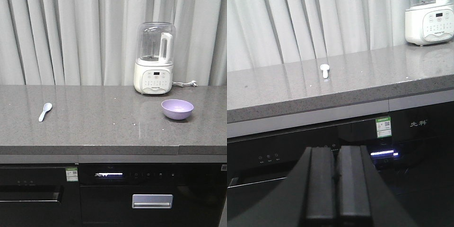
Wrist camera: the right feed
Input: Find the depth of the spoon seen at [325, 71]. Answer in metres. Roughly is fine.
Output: approximately 0.85 m
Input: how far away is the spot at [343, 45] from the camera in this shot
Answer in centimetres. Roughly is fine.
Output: approximately 125 cm
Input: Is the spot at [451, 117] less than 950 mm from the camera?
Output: yes
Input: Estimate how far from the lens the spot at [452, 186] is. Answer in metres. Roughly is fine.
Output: approximately 0.83 m
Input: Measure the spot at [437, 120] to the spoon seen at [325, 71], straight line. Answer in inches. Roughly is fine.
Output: approximately 16 in
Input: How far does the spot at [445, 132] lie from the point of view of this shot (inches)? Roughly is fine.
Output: approximately 29 in
